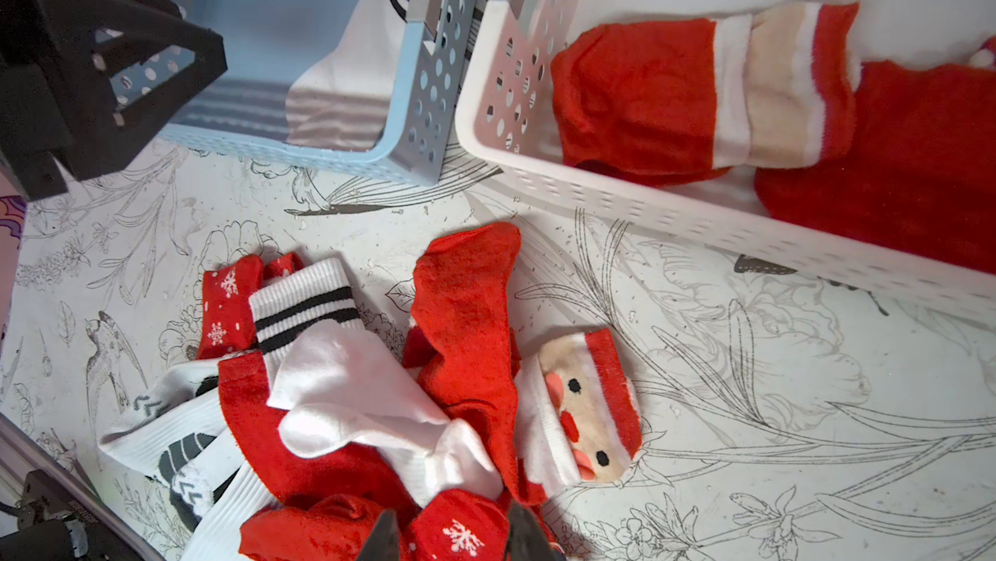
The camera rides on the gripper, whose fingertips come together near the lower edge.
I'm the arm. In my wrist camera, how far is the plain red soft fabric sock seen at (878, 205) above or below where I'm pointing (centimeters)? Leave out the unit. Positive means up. 4.7
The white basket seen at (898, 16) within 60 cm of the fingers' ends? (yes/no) Yes.
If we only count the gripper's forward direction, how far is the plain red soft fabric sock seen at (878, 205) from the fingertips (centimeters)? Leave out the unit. 12.1
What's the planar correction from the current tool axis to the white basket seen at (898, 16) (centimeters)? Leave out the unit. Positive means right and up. [21.4, 12.2]
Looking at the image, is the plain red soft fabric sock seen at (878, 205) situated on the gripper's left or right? right
